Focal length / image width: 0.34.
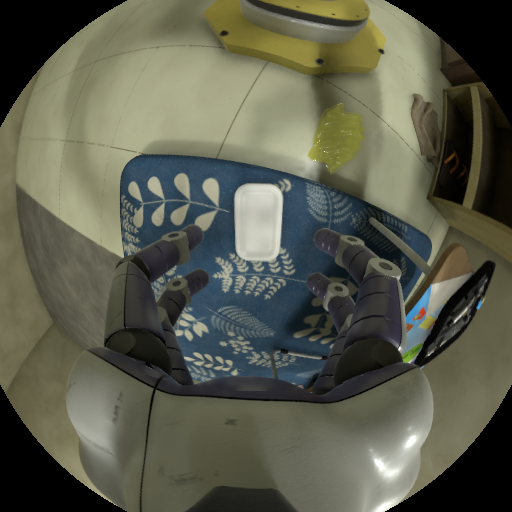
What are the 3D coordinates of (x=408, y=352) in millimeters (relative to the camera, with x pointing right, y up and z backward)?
(277, -175, -190)

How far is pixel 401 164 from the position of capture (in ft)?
1.17

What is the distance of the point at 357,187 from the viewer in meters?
0.41

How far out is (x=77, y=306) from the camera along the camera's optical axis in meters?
0.74

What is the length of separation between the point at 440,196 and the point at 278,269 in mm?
708

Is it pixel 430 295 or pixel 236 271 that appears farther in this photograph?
pixel 236 271

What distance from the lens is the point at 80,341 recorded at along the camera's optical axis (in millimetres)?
1076

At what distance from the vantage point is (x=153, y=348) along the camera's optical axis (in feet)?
0.17

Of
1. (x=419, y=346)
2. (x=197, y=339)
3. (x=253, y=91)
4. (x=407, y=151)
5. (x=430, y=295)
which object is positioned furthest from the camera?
(x=197, y=339)

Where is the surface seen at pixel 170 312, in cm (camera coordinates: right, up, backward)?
(-8.2, -5.4, -14.5)

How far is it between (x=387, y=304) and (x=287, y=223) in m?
0.33

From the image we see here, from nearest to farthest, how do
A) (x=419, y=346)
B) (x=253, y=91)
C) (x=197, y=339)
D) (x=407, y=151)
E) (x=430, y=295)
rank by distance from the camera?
(x=430, y=295), (x=419, y=346), (x=253, y=91), (x=407, y=151), (x=197, y=339)

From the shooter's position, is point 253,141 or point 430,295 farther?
point 253,141

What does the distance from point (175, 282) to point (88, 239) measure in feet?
2.40

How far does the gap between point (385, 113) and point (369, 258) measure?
56.1cm

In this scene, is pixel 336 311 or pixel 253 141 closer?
pixel 336 311

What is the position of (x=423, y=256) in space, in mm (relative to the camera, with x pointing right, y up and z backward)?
(578, -2, -395)

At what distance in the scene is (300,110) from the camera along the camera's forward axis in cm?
32.5

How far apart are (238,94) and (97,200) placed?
0.60 meters

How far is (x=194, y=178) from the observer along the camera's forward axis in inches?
13.20

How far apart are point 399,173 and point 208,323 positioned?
31.53 inches

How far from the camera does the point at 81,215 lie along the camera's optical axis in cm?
45.4

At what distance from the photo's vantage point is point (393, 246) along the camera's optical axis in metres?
0.39
